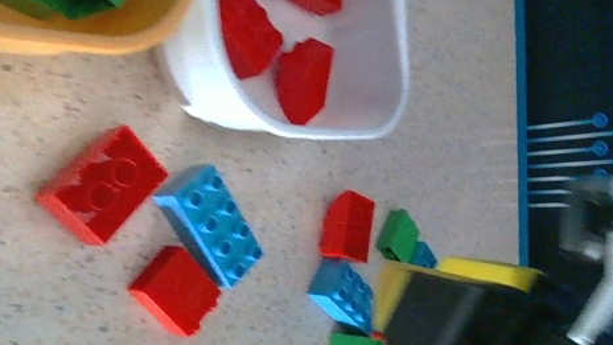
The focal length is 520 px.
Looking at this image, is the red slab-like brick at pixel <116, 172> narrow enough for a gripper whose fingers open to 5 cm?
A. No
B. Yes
B
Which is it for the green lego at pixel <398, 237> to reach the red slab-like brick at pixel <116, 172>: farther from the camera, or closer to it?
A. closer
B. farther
A
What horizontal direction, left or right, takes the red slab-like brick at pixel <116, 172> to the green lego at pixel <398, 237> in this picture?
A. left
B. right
B
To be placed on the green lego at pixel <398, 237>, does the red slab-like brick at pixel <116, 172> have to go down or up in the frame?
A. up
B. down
B
